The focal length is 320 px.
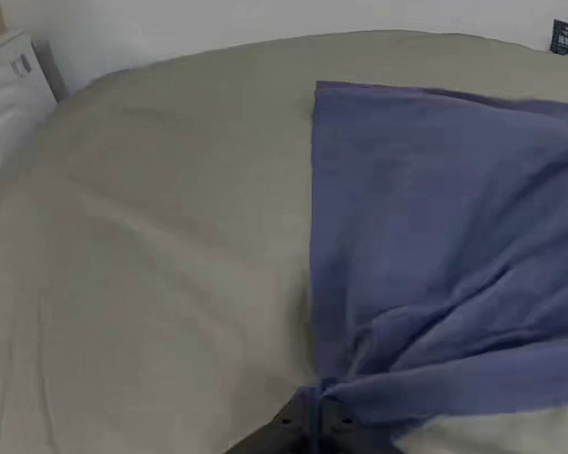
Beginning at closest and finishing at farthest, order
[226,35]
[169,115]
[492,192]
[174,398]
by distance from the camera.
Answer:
1. [174,398]
2. [492,192]
3. [169,115]
4. [226,35]

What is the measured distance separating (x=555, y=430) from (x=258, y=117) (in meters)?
0.43

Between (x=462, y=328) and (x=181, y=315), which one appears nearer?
(x=462, y=328)

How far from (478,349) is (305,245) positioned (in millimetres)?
137

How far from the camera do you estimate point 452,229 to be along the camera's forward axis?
189 millimetres

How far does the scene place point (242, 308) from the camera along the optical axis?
0.20 m

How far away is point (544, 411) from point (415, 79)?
48.6 cm

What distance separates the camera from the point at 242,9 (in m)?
0.87

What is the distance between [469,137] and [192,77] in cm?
59.8

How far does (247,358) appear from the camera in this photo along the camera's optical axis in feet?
0.58

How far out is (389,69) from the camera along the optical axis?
50.2cm

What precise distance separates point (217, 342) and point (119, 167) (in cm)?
29.7

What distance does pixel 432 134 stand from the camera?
0.25 m

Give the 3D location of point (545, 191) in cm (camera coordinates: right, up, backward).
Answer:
(19.7, 3.5, -18.9)

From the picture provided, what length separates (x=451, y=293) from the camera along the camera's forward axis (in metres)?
0.16

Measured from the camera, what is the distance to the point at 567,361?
0.384 feet

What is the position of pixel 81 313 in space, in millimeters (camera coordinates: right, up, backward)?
(-168, -65, -224)

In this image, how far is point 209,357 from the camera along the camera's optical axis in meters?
0.18

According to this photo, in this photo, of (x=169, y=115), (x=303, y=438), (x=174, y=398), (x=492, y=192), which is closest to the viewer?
(x=303, y=438)

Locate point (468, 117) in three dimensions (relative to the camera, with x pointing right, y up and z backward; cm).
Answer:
(16.3, 10.6, -24.9)

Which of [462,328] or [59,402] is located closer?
[462,328]

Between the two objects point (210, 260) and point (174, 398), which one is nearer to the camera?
point (174, 398)

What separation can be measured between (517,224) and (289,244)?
0.17 m
